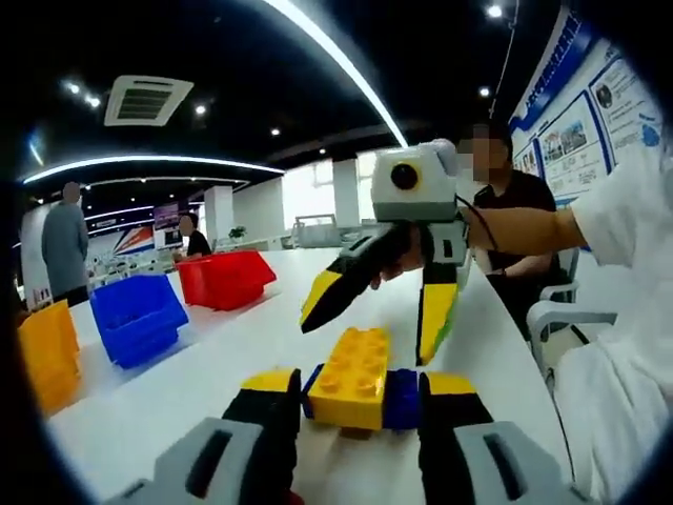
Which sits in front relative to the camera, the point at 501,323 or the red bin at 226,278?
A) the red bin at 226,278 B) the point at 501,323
B) the point at 501,323
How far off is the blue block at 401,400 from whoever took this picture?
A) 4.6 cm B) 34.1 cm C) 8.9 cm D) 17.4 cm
C) 8.9 cm
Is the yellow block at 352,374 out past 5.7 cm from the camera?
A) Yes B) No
A) Yes
